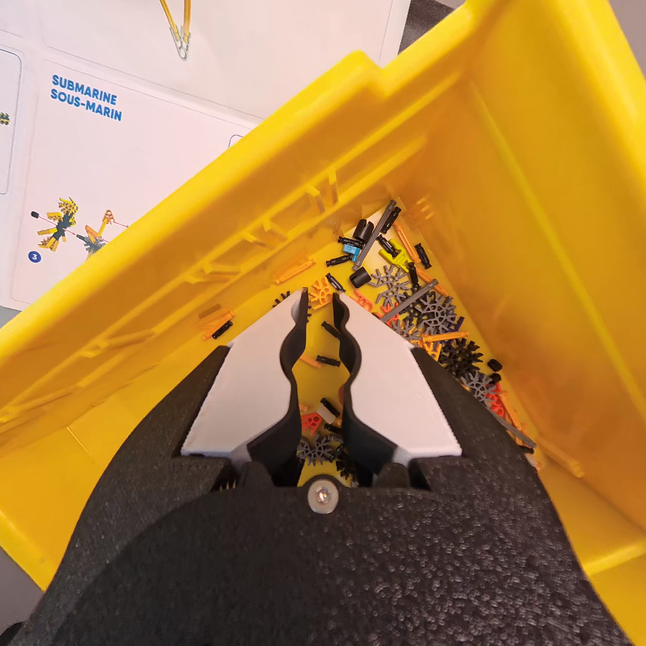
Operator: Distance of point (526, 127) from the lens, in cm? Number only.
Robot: 6
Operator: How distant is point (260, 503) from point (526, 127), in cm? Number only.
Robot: 10
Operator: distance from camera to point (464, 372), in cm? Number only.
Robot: 15
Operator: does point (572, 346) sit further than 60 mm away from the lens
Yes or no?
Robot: Yes.
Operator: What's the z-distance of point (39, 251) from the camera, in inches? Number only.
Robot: 7
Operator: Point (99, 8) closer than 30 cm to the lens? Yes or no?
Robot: Yes.
